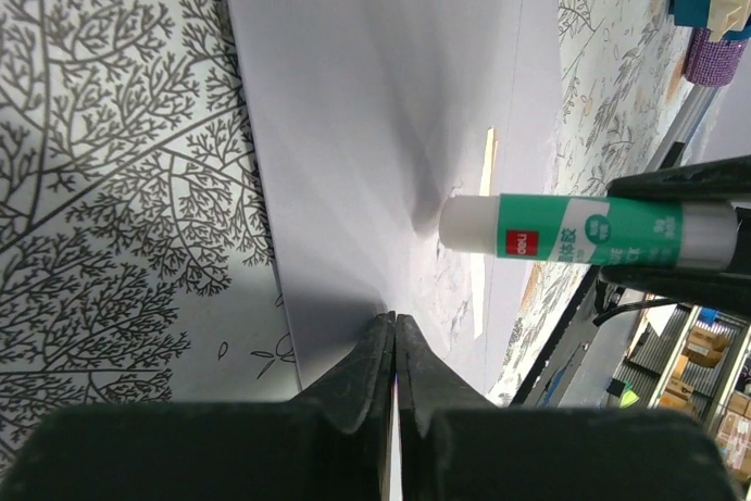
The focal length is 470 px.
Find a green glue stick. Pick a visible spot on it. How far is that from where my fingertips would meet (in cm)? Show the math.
Where the fingertips would meet: pixel (394, 322), depth: about 14.9 cm
Green glue stick: pixel (589, 230), depth: about 12.6 cm
Forward = object depth - fingertip depth = 12.6 - 14.9 = -2.3 cm
Right of the fingertips: about 5.3 cm
Down from the fingertips: about -2.8 cm
Distance = sqrt(forward^2 + right^2 + down^2) = sqrt((-2.3)^2 + 5.3^2 + (-2.8)^2) = 6.4 cm
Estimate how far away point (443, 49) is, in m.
0.128
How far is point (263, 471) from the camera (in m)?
0.031
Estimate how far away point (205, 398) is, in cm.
10.6
